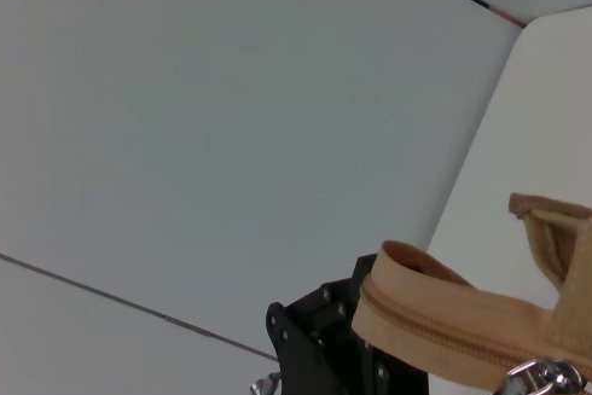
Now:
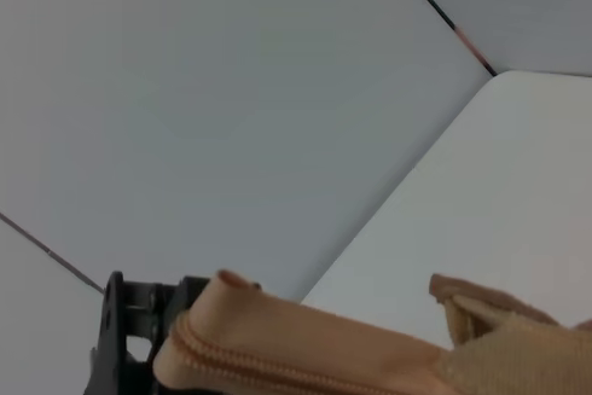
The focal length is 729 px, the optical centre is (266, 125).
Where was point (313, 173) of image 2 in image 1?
[380, 173]
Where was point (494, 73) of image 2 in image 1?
[523, 25]
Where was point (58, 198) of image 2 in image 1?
[159, 267]
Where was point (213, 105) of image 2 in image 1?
[268, 141]
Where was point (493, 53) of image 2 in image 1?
[514, 8]
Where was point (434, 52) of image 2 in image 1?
[457, 25]
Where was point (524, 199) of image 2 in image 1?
[582, 137]
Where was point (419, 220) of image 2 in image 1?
[493, 186]
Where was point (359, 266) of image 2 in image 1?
[451, 246]
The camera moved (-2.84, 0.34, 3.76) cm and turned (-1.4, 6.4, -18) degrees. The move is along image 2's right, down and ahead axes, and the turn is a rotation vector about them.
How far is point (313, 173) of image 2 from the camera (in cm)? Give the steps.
Match in image 1: (380, 173)
Lens distortion: small
Corrected for the turn = (380, 173) rotated by (1.4, -6.4, 18) degrees = (282, 175)
Shift in x = 282 − 313 = -31 px
Pixels from centre = 282 − 266 = 16 px
Depth = (focal length × move right − pixels from centre × move ahead) ÷ shift = (729 × (-2.84) − 16 × 3.76) ÷ (-31) = (-2070.36 − 60.16) ÷ (-31) = -2130.52 ÷ (-31) = 68.7 cm
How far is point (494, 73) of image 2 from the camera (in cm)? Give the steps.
Match in image 1: (523, 25)
Lens distortion: small
Corrected for the turn = (523, 25) rotated by (1.4, -6.4, 18) degrees = (456, 80)
Shift in x = 456 − 494 = -38 px
Pixels from centre = 456 − 266 = 190 px
Depth = (focal length × move right − pixels from centre × move ahead) ÷ shift = (729 × (-2.84) − 190 × 3.76) ÷ (-38) = (-2070.36 − 714.4) ÷ (-38) = -2784.76 ÷ (-38) = 73.3 cm
